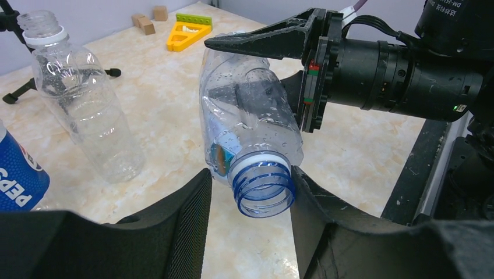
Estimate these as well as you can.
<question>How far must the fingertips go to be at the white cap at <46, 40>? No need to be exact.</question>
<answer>21 centimeters</answer>
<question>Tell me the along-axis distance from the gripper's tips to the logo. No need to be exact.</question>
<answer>6 centimeters</answer>
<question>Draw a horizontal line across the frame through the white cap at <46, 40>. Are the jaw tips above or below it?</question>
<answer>below</answer>
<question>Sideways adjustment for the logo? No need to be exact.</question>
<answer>21 centimeters left</answer>
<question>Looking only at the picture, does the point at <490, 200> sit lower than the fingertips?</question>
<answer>yes</answer>
